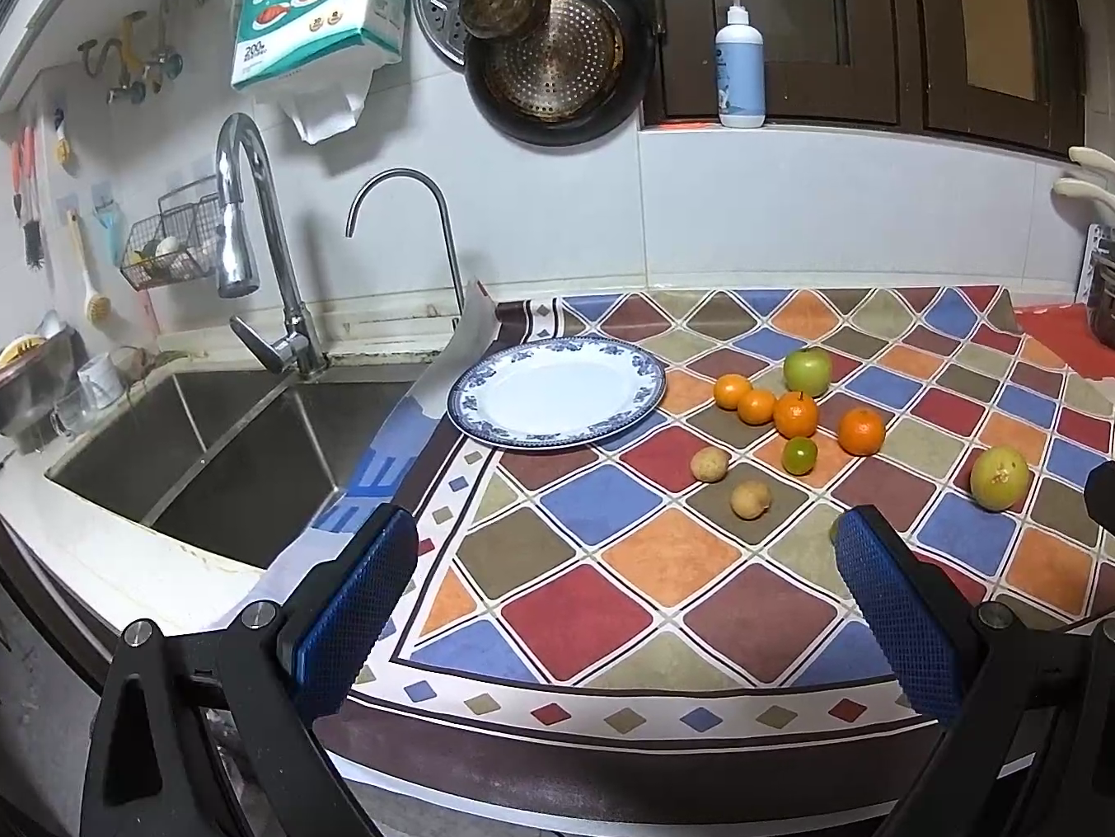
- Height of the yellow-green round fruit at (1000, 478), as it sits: 44 millimeters
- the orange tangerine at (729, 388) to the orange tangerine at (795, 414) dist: 71 millimeters
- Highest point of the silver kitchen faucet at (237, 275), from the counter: 338 millimeters
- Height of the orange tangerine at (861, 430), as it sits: 32 millimeters
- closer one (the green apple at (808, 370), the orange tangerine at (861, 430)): the orange tangerine
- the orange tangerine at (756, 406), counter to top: 25 millimeters
